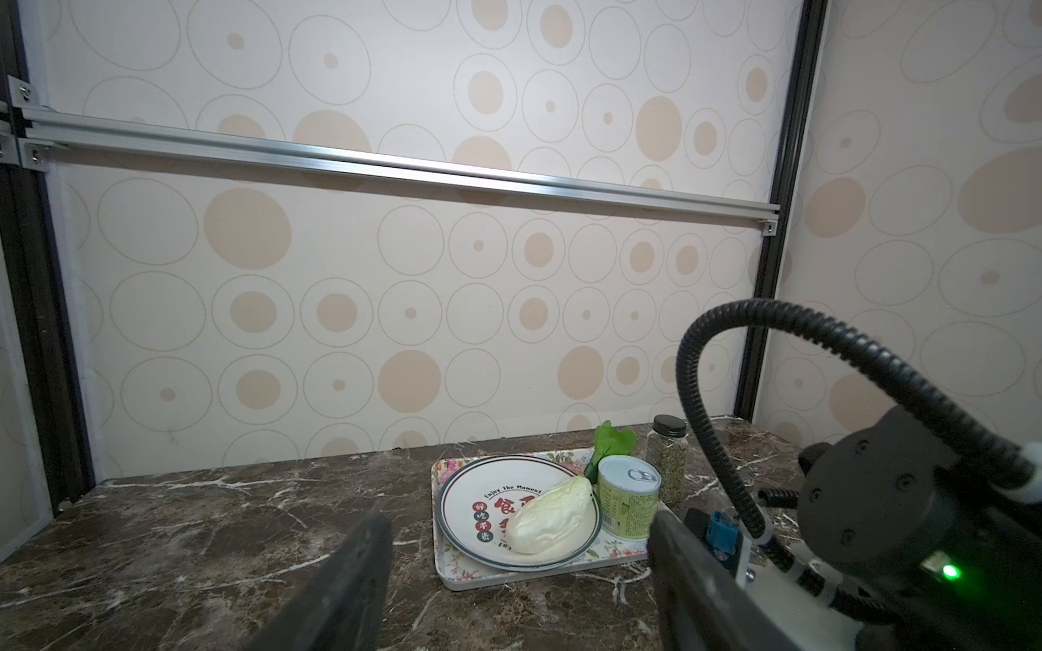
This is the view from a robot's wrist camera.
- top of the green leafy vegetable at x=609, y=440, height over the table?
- 0.095 metres
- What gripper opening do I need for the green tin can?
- 0.068 metres
